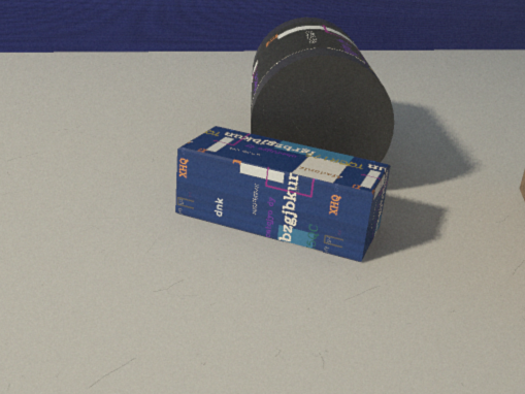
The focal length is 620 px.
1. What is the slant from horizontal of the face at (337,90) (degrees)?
90 degrees
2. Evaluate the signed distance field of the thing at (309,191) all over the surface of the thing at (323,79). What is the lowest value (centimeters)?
0.7 centimetres
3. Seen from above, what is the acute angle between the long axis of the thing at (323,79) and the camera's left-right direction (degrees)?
90 degrees
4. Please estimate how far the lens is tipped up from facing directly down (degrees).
65 degrees
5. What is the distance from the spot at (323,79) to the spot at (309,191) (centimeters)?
6.0 centimetres
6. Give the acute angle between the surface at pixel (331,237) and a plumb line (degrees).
0 degrees
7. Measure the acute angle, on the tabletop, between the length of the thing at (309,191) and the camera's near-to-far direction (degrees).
70 degrees
